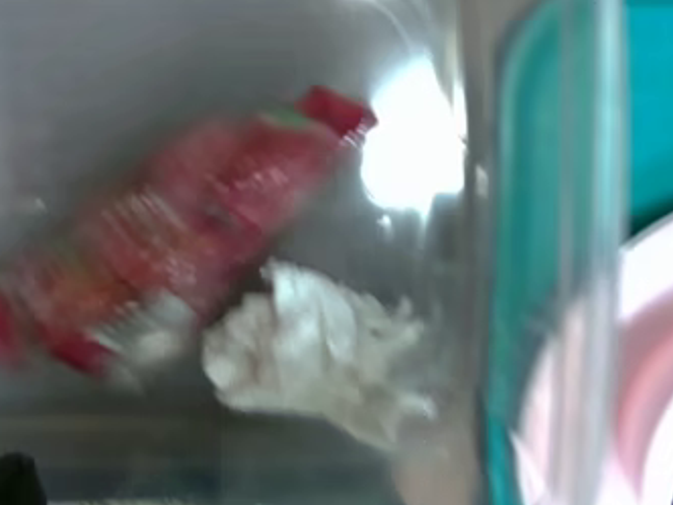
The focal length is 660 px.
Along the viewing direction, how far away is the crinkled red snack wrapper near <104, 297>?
It's about 22.2 centimeters away.
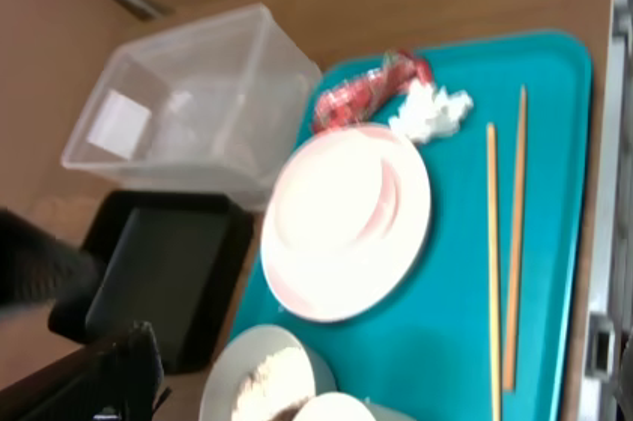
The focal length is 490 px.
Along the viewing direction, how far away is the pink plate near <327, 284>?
It's about 43.0 centimeters away.
